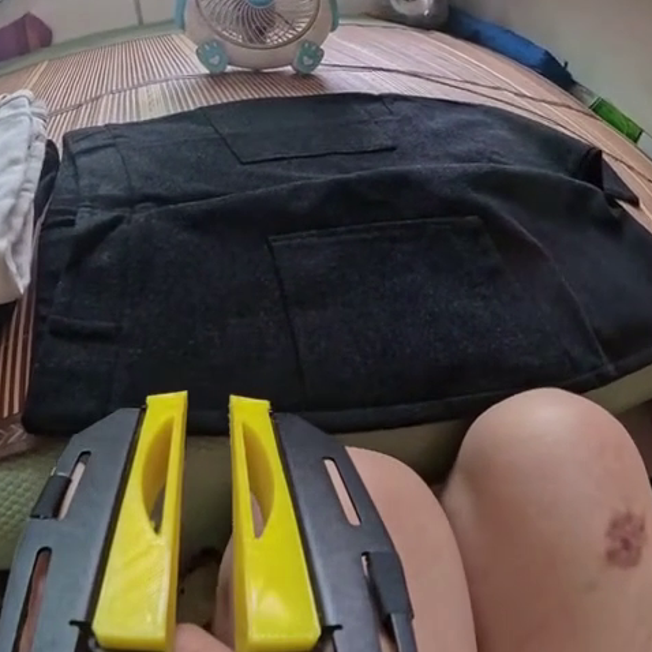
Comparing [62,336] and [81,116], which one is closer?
[62,336]

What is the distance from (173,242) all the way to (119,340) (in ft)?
0.406

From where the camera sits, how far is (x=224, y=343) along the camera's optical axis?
0.322 metres

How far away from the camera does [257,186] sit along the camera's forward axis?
1.478 feet

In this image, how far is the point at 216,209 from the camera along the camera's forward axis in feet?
1.299

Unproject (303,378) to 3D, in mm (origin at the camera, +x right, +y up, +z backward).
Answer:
(-18, -43, -321)

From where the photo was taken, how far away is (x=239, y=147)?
510mm

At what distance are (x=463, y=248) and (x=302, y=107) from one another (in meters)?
0.404

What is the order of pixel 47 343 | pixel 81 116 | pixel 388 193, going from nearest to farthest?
pixel 47 343
pixel 388 193
pixel 81 116

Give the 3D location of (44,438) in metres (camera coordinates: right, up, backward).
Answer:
(-0.227, -0.083, -0.245)

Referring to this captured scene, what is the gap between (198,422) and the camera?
271mm

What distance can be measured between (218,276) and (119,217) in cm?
13.4

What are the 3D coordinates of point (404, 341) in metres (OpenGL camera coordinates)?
(0.067, -0.011, -0.335)

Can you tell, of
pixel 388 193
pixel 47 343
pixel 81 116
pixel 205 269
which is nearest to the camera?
pixel 47 343

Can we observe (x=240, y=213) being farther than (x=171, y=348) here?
Yes

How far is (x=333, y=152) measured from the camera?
54.6cm

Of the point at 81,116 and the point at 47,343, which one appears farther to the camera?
the point at 81,116

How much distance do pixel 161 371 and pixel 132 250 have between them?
0.461 feet

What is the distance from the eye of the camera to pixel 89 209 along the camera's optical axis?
367 millimetres

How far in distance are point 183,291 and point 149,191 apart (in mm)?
168

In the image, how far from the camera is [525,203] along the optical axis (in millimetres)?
526

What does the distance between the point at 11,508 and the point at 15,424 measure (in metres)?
0.074

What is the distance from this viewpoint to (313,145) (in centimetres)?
55.0
